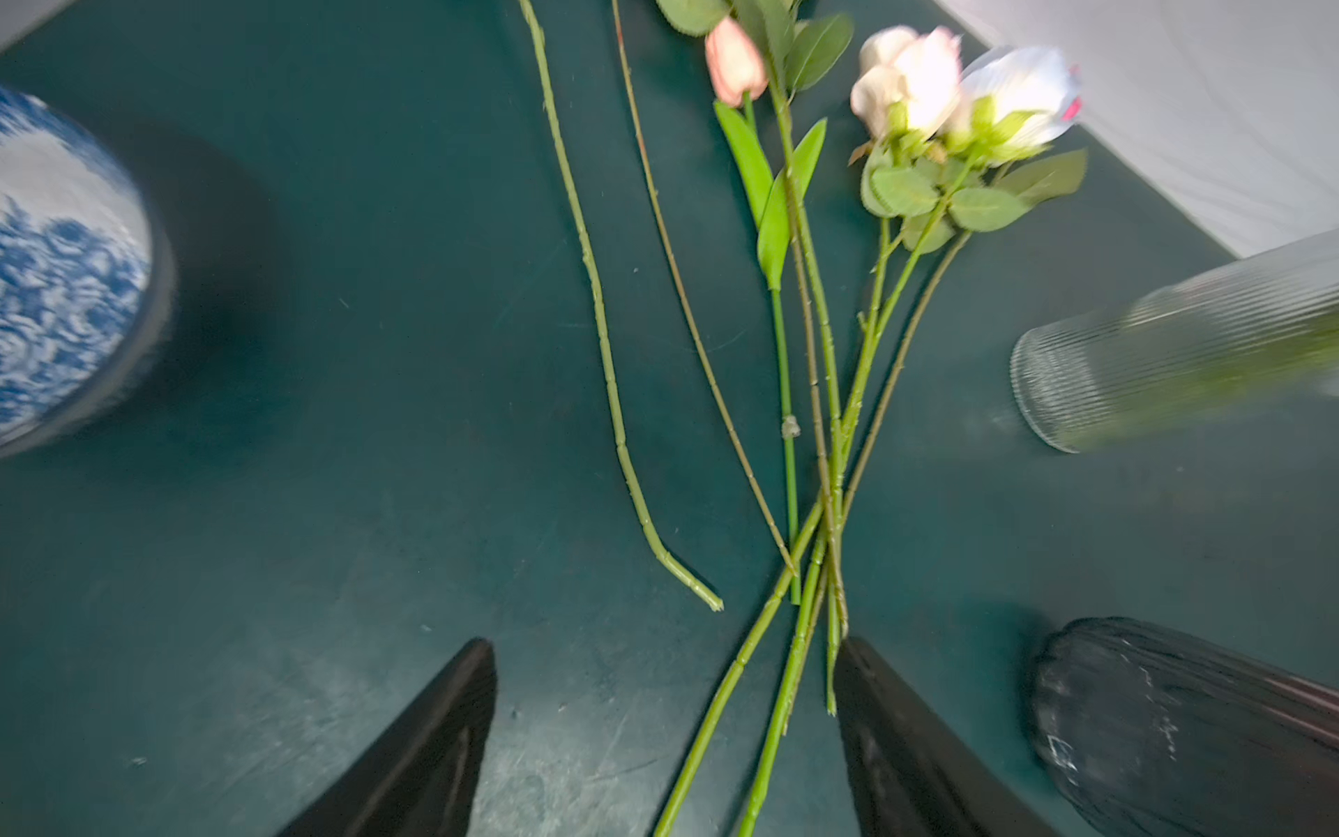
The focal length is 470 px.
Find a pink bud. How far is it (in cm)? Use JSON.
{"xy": [736, 68], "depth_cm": 27.8}
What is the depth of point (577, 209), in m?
0.25
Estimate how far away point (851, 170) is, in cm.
32.2
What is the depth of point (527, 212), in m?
0.25
